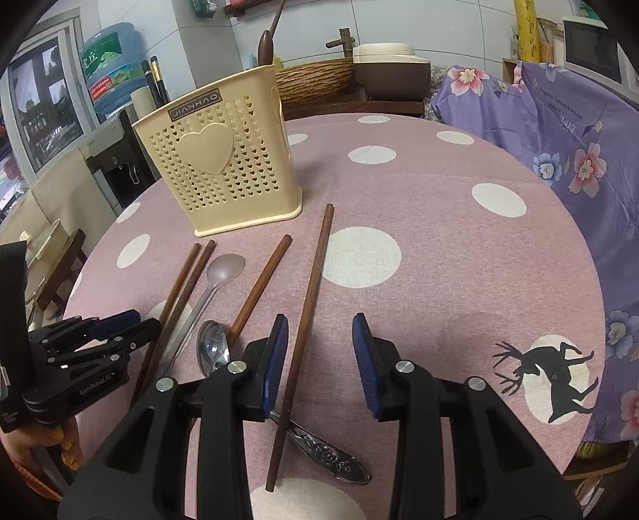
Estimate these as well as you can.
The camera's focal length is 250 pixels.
straight-line distance the pink polka-dot table at column 459, row 248 to the steel spoon at column 213, row 352: 206 mm
the spot at pixel column 141, row 159 observed depth: 682 mm
the spot at pixel column 292, row 453 / the spot at pixel column 126, row 340 distance: 138 mm
